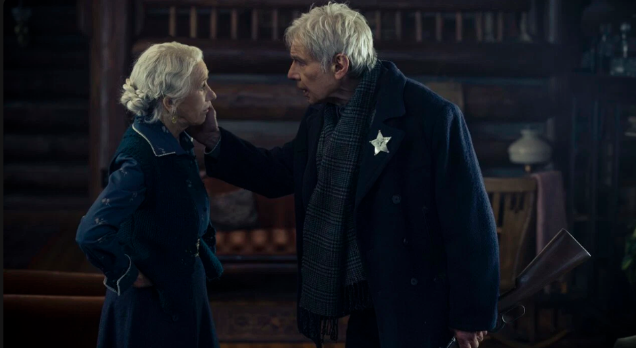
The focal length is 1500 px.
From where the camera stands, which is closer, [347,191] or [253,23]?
[347,191]

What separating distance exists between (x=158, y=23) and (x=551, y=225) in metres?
3.79

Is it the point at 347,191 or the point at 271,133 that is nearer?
the point at 347,191

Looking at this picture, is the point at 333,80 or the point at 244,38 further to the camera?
the point at 244,38

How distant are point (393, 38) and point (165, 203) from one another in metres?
7.69

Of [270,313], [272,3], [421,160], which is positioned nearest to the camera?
[421,160]

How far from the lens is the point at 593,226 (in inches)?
416

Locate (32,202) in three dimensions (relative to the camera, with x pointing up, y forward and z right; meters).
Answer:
(-0.27, 14.05, -2.68)

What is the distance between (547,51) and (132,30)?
325 cm

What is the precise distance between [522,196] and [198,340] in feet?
20.4

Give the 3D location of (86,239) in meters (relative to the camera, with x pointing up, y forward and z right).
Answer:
(-0.19, 4.24, -0.66)

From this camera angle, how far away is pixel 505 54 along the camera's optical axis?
1180cm

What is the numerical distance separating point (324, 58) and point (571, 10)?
724 centimetres

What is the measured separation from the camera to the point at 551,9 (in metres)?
11.8

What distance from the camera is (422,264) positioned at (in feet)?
15.2

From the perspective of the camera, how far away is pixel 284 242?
10.6 metres

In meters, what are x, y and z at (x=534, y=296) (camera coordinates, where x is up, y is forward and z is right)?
(-0.84, 10.16, 1.47)

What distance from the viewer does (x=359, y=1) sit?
38.4ft

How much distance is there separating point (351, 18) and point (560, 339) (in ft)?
17.9

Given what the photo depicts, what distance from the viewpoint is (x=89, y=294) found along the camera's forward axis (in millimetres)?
6918

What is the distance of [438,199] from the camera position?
456 centimetres

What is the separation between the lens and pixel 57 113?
46.7 feet

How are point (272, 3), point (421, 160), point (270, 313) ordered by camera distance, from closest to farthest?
point (421, 160) → point (270, 313) → point (272, 3)
